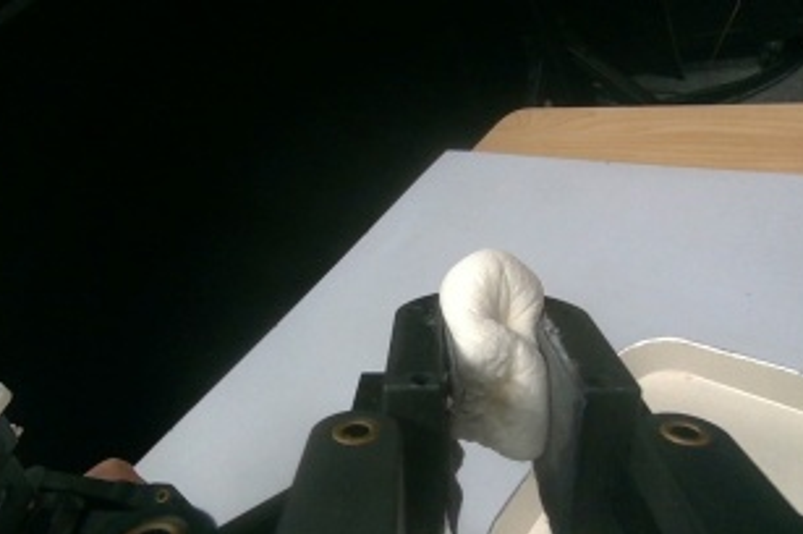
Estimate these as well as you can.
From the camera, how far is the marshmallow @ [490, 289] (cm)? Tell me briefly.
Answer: Along the camera's viewing axis, the marshmallow @ [490, 289] is 11.5 cm out.
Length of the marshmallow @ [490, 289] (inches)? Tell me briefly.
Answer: In real life, the marshmallow @ [490, 289] is about 1.7 in long.
